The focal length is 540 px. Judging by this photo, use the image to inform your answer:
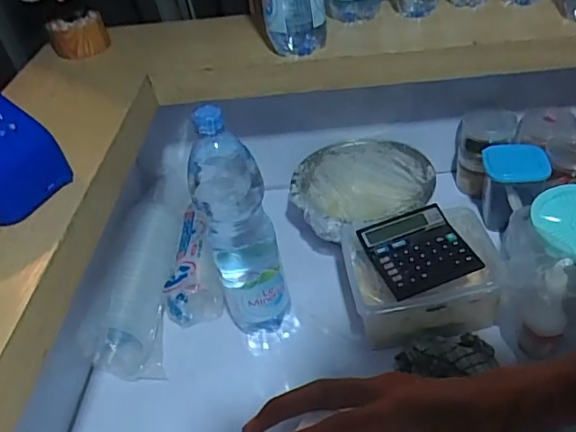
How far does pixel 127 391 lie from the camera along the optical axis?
0.74 meters

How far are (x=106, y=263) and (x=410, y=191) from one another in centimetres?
46.6

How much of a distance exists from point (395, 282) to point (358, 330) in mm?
125

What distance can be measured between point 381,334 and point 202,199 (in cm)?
30.0

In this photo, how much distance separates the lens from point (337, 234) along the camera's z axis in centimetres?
79.0

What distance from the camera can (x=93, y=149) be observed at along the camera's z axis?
0.64 metres

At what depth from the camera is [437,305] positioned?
66.7 cm

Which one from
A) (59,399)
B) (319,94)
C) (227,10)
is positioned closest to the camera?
(59,399)

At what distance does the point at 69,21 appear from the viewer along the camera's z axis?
2.691 feet

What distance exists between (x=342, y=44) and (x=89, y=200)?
41.1cm

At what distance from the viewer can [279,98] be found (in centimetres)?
80.6

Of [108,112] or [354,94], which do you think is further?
[354,94]

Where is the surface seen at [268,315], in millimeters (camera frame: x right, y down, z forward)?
(-25, 135, 736)

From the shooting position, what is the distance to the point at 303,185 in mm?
879

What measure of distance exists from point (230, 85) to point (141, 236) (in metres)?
0.27

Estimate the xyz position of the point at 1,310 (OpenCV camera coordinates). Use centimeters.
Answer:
(-22.9, 7.7, 46.7)

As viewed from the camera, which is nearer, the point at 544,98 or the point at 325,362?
the point at 325,362

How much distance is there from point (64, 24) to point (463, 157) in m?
0.65

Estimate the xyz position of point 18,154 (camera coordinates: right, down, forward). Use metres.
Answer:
(-0.256, -0.059, 0.553)

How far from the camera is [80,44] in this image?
811mm

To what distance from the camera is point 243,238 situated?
699 millimetres

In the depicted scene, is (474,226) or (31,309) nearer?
(31,309)

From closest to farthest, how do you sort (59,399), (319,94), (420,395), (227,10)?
(420,395) → (59,399) → (319,94) → (227,10)
